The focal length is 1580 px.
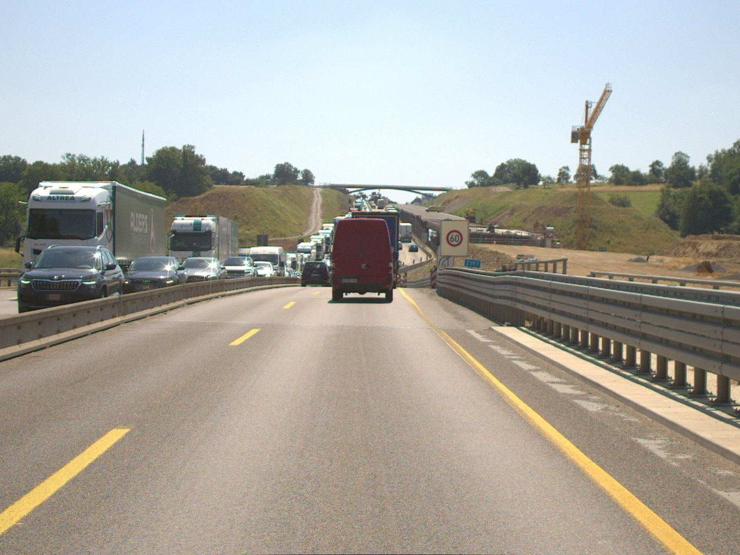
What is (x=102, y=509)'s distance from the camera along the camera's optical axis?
9.41 meters

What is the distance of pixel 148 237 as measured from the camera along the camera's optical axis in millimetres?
59012

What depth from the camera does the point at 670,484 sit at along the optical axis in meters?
10.7

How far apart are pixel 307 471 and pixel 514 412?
4.72 m

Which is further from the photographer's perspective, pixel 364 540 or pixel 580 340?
pixel 580 340

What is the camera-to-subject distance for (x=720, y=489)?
10.5 metres

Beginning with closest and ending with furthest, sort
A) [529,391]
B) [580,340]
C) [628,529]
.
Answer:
[628,529]
[529,391]
[580,340]

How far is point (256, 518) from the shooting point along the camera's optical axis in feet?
30.0

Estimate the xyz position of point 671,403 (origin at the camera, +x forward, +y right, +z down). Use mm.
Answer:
(15700, 2984, 1245)

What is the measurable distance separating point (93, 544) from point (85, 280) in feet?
87.0

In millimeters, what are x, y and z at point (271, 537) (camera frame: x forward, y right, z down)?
(8512, -529, 1388)

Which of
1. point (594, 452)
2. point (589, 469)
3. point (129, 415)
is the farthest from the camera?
point (129, 415)

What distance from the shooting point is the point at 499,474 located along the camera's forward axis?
11.2 meters

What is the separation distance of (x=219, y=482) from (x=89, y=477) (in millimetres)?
904

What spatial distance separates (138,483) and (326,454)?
2064 mm

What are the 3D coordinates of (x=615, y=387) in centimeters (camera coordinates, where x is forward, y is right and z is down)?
(1775, 275, 123)

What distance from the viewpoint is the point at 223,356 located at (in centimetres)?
2289

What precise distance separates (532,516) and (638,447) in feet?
11.8

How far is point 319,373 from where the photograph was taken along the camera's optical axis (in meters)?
20.2

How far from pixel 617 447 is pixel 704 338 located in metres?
3.41

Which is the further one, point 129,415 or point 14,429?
point 129,415

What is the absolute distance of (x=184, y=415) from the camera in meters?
14.9

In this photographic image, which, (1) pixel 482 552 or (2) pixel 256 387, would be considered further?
(2) pixel 256 387
